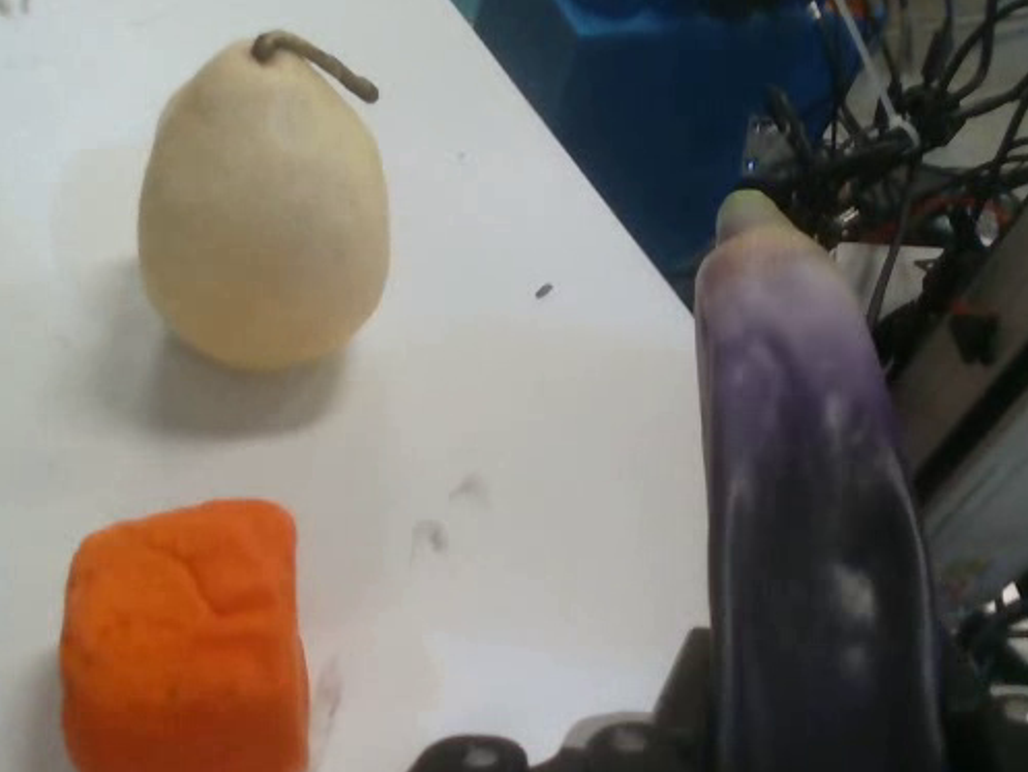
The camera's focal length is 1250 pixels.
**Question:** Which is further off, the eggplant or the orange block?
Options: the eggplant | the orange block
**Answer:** the orange block

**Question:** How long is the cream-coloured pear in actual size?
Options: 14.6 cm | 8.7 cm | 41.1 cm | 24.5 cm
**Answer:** 8.7 cm

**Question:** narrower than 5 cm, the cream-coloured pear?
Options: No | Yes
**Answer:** No

